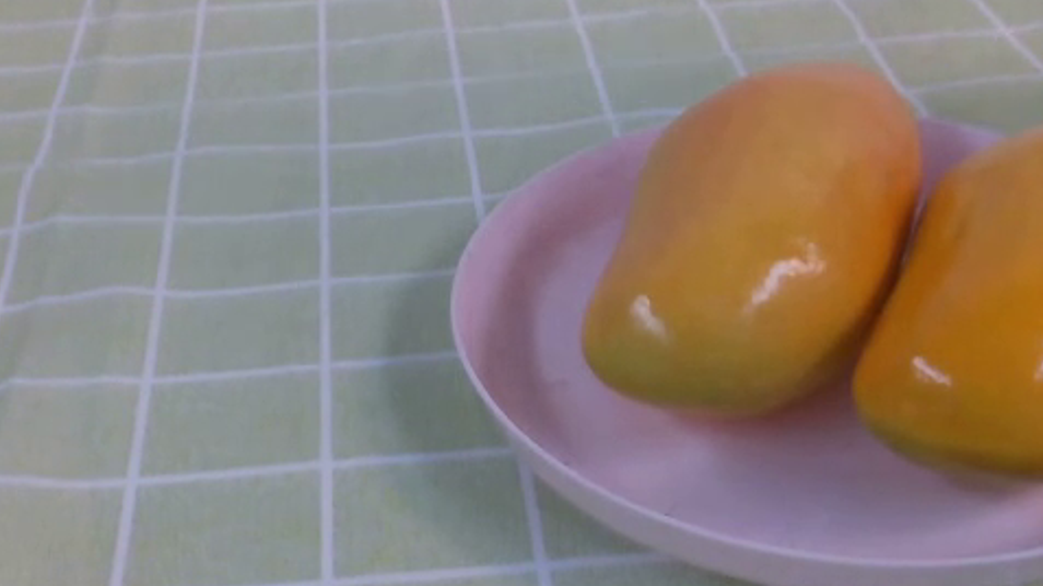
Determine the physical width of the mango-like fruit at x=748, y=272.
about 6.3 cm
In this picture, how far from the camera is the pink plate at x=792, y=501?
about 29.5 cm
